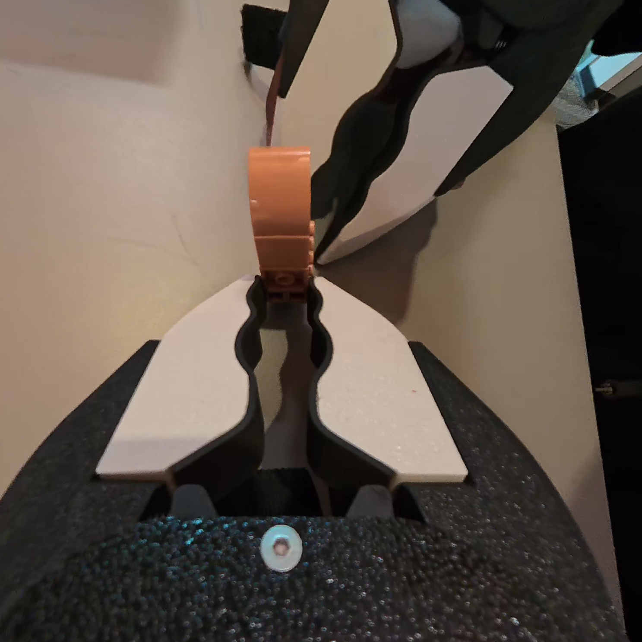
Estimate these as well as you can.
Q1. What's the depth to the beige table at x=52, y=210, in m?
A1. It's about 0.127 m away.

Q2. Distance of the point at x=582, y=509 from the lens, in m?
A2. The point at x=582, y=509 sits about 0.189 m away.

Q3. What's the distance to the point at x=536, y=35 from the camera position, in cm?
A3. It's roughly 11.4 cm from the lens.

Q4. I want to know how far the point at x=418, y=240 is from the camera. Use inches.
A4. Roughly 7.6 in from the viewpoint.

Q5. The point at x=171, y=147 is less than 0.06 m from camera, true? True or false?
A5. False

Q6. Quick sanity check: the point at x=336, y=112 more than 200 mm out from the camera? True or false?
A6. False

